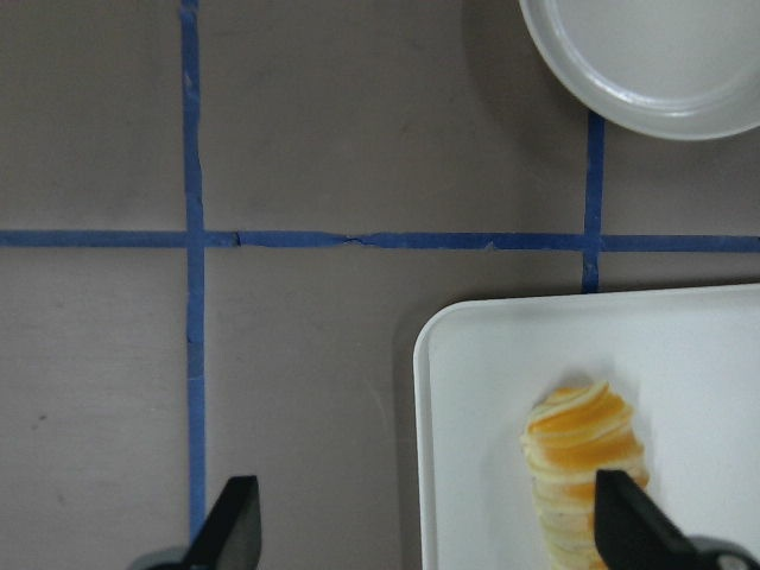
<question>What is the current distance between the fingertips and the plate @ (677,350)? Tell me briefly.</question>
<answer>From the end effector fingertips to the plate @ (677,350) it is 24.6 centimetres.</answer>
